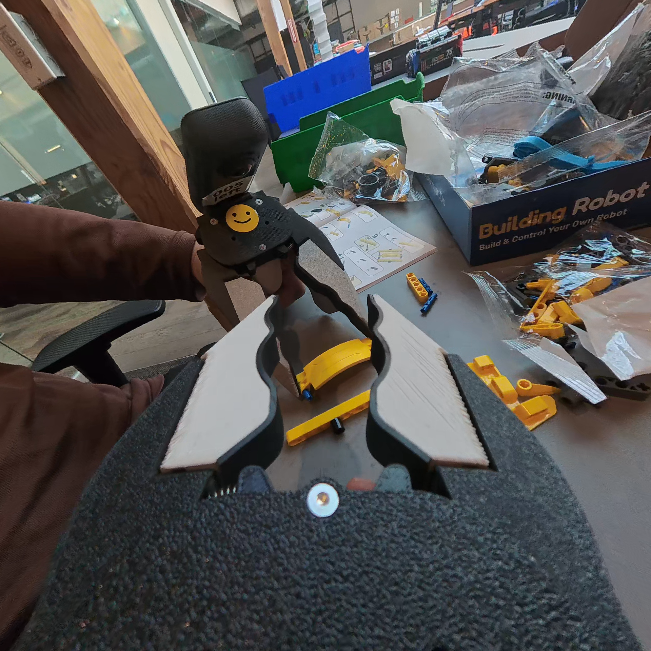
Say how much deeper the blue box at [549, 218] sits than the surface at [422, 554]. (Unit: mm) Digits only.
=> 177
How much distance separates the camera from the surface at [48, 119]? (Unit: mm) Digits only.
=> 2866
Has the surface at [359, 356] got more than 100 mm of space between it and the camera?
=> Yes.
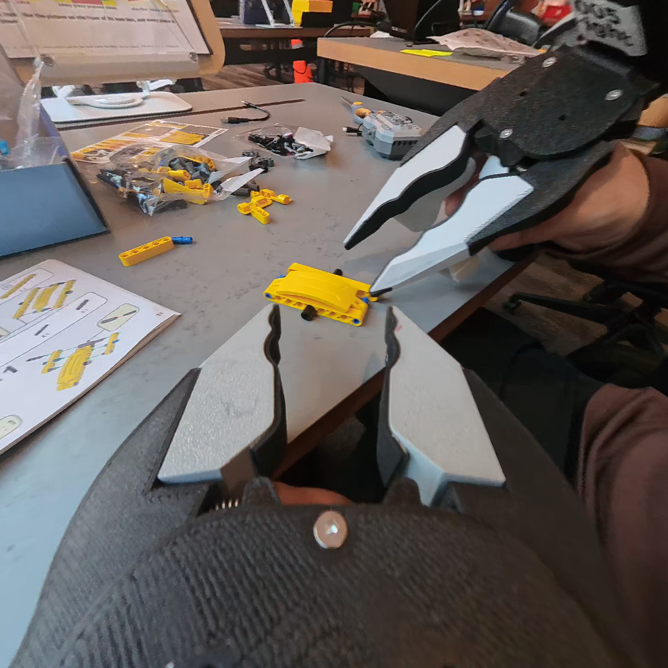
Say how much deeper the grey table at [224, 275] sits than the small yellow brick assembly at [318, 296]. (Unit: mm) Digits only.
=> 33
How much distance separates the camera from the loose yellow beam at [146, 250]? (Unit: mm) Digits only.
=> 219
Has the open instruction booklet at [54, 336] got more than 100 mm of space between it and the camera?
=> Yes.
